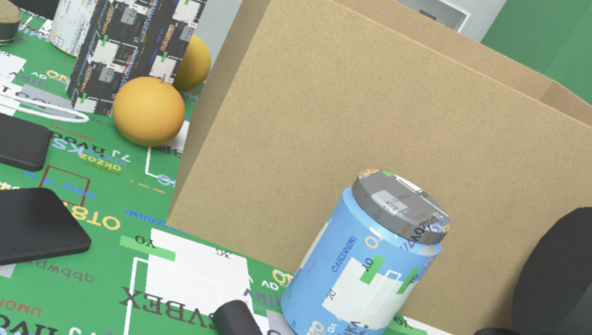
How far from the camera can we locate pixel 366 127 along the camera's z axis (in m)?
0.486

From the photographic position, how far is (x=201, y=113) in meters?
0.606

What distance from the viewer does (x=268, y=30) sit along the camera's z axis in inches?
17.63

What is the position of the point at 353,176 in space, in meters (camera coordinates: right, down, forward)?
(0.046, 0.007, 0.504)

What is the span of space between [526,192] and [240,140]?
0.239 meters

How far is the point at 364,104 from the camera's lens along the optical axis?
478 mm

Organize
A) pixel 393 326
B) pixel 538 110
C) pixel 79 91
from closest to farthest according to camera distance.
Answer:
1. pixel 538 110
2. pixel 393 326
3. pixel 79 91

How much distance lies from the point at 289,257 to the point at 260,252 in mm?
26

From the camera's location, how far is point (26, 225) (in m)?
0.416

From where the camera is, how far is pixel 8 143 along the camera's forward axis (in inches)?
19.28

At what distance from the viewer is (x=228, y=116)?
0.474m

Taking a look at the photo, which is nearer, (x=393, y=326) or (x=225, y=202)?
(x=225, y=202)

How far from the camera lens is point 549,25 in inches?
81.89

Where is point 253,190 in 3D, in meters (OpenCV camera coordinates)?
(-0.034, 0.019, 0.504)

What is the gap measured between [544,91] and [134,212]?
510 millimetres

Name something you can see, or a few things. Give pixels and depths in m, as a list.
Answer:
- jar (363, 264): 0.428 m
- box (138, 24): 0.590 m

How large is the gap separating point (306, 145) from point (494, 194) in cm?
16.3

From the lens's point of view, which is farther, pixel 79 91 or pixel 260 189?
pixel 79 91
